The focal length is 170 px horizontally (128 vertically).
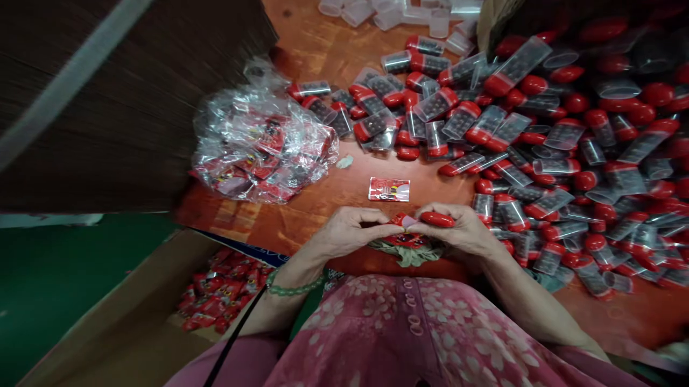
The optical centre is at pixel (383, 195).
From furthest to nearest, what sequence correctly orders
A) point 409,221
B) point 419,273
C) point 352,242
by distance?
point 419,273
point 409,221
point 352,242

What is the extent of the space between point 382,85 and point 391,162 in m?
0.168

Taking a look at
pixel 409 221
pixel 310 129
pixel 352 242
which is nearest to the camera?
pixel 352 242

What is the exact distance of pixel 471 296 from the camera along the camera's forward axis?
9.12 inches

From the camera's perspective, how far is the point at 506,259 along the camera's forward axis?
0.698 feet

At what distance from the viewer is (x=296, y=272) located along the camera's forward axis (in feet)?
0.639

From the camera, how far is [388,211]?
0.308 m

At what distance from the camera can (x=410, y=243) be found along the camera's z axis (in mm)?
242

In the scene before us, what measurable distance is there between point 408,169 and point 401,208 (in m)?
0.092

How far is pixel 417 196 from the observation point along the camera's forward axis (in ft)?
1.010

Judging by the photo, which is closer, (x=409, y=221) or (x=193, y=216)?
(x=409, y=221)

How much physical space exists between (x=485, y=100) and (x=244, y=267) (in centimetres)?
84.4

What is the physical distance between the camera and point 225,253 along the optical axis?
0.570 metres

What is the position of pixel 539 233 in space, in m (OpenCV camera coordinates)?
(0.281, 0.091, 0.313)

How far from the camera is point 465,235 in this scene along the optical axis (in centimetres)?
19.8

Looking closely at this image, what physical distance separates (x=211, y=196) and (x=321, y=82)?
1.043 feet

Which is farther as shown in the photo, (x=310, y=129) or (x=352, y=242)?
(x=310, y=129)

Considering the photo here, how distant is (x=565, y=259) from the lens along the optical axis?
0.297 m

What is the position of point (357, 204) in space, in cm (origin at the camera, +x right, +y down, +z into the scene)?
(-4.9, 2.2, 30.6)

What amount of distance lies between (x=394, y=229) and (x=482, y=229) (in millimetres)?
103

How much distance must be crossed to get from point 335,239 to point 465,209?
0.502 feet

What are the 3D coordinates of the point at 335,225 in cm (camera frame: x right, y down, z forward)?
(-5.5, 4.4, 19.5)

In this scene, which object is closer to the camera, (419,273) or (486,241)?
(486,241)
